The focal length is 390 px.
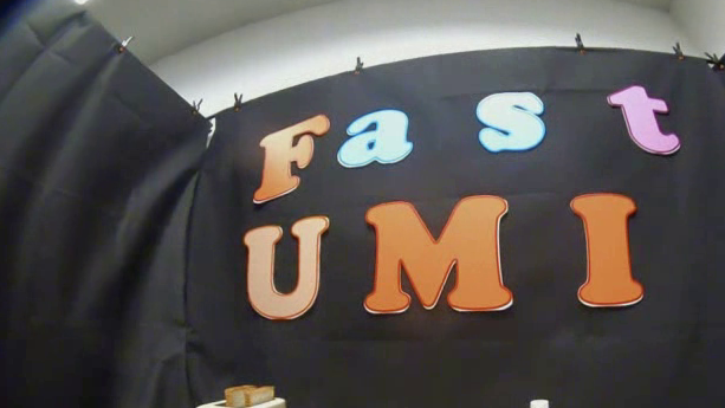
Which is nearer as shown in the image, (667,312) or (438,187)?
(667,312)

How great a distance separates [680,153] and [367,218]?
87.1cm

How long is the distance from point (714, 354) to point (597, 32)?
1.295 meters

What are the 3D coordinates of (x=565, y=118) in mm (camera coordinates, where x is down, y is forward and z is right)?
(-301, 943, 524)

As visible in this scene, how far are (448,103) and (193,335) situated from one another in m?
1.075

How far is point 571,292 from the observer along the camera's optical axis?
727 mm

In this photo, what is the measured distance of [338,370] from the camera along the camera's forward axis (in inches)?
33.14

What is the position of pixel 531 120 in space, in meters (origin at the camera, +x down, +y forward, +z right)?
(-0.287, 0.975, 0.435)

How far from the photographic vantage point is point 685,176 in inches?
29.52

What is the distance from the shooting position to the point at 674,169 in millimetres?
769

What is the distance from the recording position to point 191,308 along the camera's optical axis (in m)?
1.084

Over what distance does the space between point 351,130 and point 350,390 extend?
830 mm

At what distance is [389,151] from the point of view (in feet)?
3.533

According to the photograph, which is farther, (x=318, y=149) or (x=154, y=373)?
(x=318, y=149)

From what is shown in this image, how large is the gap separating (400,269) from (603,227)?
0.496 m

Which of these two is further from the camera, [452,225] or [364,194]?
[364,194]

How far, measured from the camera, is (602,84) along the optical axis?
37.96 inches

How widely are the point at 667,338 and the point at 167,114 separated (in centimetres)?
161.3

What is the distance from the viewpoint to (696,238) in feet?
2.200

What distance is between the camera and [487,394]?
27.15 inches

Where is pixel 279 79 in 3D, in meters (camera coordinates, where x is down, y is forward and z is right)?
(-0.573, 1.436, -0.341)
